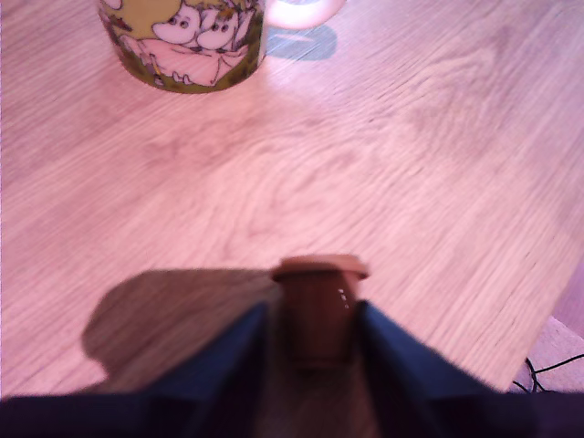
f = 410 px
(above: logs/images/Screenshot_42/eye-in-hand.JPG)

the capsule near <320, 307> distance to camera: 12cm
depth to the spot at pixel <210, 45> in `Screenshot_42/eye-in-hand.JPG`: 16cm
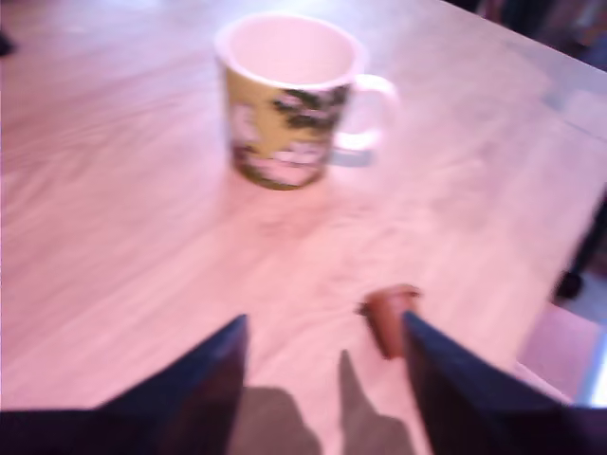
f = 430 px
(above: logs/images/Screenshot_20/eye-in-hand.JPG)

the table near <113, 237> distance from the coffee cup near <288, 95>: 12cm
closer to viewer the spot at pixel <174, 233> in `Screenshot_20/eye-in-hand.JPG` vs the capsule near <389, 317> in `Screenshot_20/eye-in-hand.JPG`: The capsule near <389, 317> in `Screenshot_20/eye-in-hand.JPG`
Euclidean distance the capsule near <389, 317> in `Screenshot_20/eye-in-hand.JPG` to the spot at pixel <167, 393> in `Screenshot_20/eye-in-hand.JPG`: 14cm
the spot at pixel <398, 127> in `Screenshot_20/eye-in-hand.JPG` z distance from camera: 35cm
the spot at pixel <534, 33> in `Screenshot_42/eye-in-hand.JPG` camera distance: 23cm
